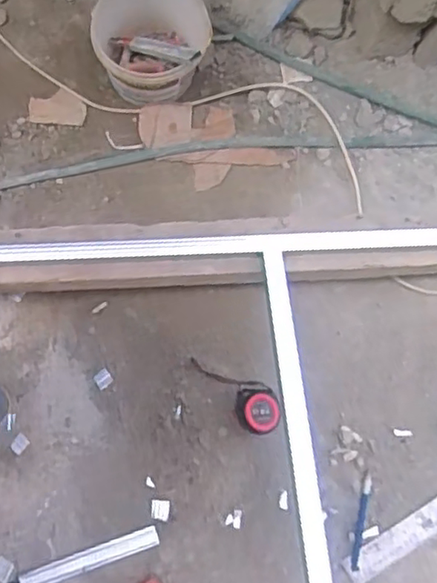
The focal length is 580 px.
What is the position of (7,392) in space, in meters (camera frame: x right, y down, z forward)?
(-0.391, 0.179, 1.083)

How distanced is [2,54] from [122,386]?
0.73 meters

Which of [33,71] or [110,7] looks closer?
[110,7]

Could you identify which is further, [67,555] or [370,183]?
[370,183]

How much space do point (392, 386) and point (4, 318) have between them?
725 mm

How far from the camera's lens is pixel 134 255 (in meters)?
0.95

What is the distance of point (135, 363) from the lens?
1109 millimetres

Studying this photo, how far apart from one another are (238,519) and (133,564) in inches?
7.28

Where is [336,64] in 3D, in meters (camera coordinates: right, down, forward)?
(0.245, -0.479, 1.204)

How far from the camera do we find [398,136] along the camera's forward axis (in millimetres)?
1213

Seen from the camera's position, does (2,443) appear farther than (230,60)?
No

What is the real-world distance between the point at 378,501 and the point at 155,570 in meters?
0.39

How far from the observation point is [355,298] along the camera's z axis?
1152 millimetres

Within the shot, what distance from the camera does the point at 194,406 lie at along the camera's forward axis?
1111 mm

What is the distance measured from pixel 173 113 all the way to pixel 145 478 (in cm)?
67.1

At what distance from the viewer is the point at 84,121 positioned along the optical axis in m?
1.13

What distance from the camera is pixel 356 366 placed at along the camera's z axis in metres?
1.15

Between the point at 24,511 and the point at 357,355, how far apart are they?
64.0cm

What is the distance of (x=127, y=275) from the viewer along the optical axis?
0.96 meters

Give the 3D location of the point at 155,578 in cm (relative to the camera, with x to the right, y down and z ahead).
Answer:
(-10.8, 42.7, 100.6)

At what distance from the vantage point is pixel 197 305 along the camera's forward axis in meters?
1.12
